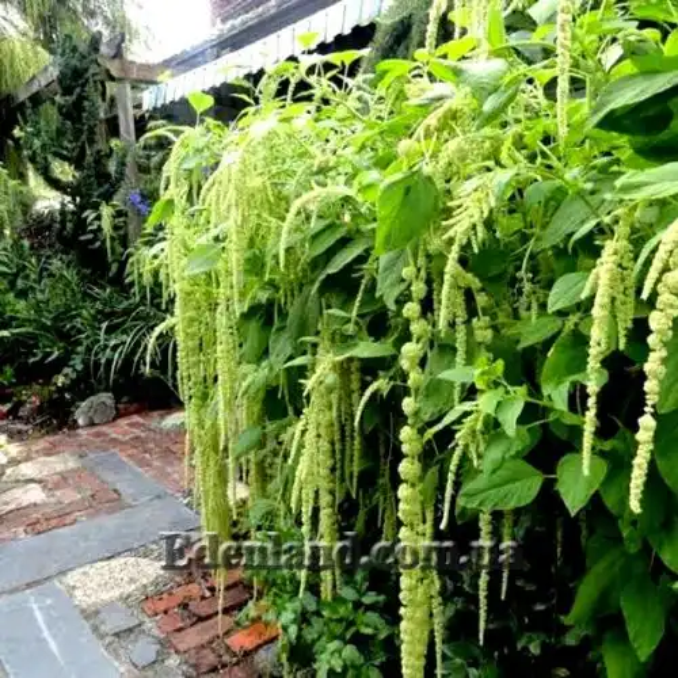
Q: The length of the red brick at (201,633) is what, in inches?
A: About 8 inches
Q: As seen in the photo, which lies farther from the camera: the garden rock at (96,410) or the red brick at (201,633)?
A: The garden rock
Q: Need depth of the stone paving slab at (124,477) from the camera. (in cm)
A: About 414 centimeters
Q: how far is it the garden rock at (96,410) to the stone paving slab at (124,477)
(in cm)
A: About 90 centimeters
